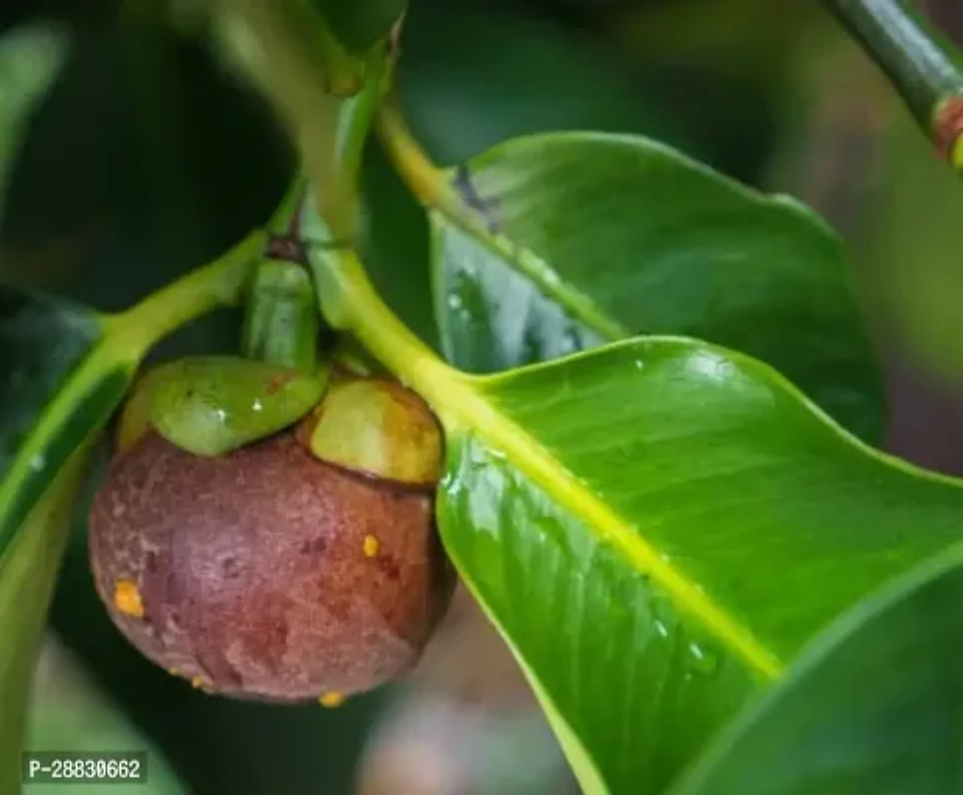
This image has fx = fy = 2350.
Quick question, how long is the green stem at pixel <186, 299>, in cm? It measures roughly 2.9 cm.
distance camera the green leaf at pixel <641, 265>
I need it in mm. About 373 mm.
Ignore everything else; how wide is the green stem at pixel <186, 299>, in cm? Just about 0.6 cm.
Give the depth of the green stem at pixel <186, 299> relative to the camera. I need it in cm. Its depth is about 36.3 cm.
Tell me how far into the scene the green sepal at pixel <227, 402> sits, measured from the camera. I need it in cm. I'd estimate 34.6 cm.
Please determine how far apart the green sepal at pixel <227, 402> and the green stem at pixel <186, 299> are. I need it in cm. Roughly 2.5 cm.
